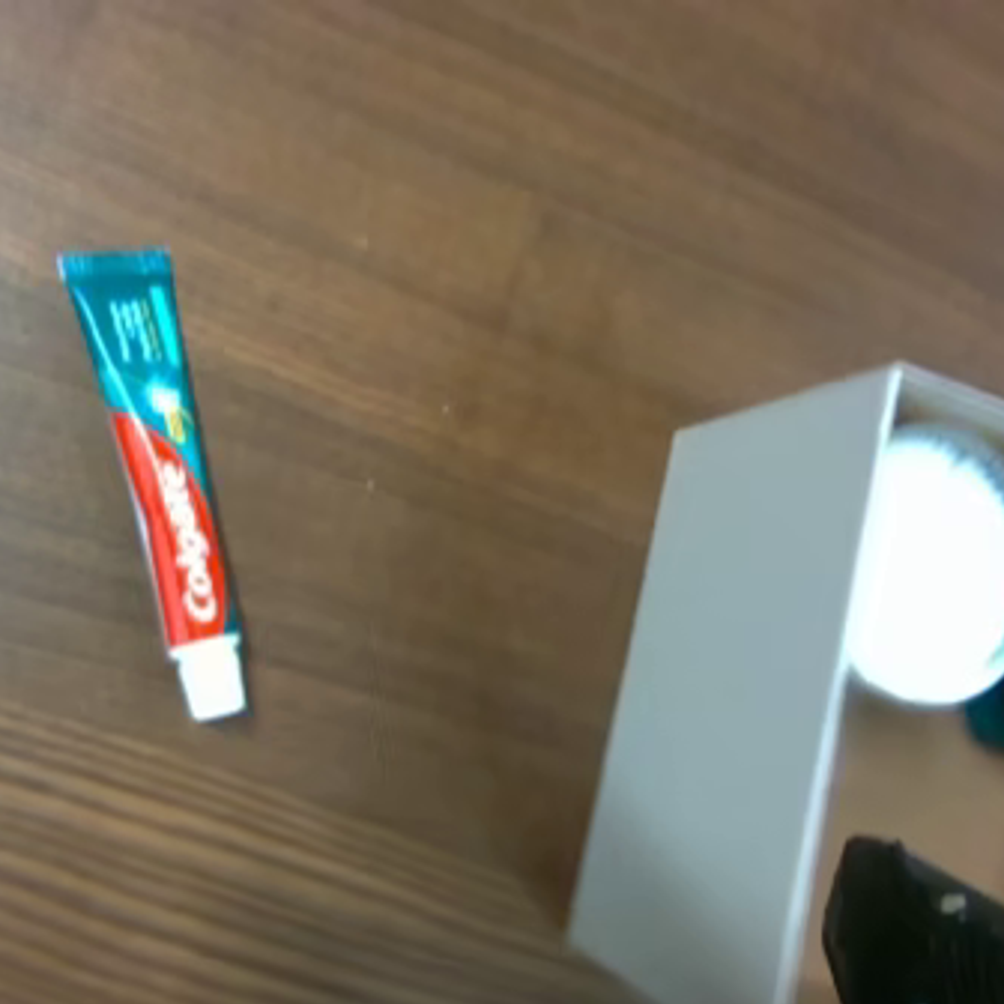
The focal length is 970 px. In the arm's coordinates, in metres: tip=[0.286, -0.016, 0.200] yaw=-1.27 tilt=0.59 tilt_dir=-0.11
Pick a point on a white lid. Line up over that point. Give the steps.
White lid: at (204, 658)
Spot straight below the gripper: (193, 704)
Error right in the image ≈ 0.003 m
Error up in the image ≈ 0.014 m
Image right, in the arm's axes = (cos(yaw), sin(yaw)) = (cos(-1.27), sin(-1.27)) = (0.296, -0.955)
Image up, in the arm's axes = (-sin(yaw), cos(yaw)) = (0.955, 0.296)
Move = error right × image right + error up × image up = 0.003 × (0.296, -0.955) + 0.014 × (0.955, 0.296) = (0.014, 0.001) m
Goal = tip + move = (0.286, -0.016) + (0.014, 0.001) = (0.300, -0.015) m
Distance to move = √(0.014² + 0.001²) = 0.014 m
Lined up to begin with (within 0.02 m)? 0.014 < 0.02, so yes
